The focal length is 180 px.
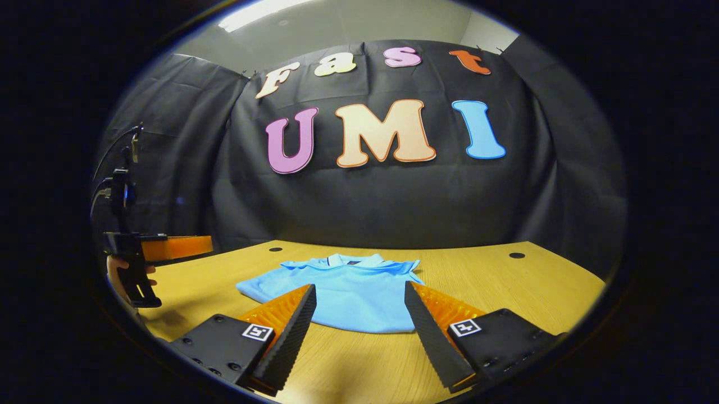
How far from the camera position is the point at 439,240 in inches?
23.24

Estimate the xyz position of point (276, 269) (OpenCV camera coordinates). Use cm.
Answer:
(-22.3, 18.9, 42.2)

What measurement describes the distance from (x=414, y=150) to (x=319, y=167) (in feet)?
1.195

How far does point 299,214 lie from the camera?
0.706 m

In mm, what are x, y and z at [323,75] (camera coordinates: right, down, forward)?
(-171, -727, 629)

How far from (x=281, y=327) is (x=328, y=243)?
64.1 cm

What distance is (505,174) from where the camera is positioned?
1.616 ft

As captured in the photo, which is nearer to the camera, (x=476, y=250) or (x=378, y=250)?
(x=476, y=250)

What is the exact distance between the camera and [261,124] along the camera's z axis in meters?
0.709

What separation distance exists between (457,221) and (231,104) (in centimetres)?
138.7

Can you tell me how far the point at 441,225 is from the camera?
58.3cm

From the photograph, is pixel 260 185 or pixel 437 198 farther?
pixel 260 185

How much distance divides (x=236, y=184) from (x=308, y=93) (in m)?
0.619

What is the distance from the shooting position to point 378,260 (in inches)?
18.60

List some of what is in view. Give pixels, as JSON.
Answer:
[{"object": "table", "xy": [533, 292]}]

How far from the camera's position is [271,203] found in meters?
0.725

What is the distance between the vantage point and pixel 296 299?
10.8 centimetres

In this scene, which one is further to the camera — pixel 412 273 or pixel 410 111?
pixel 410 111
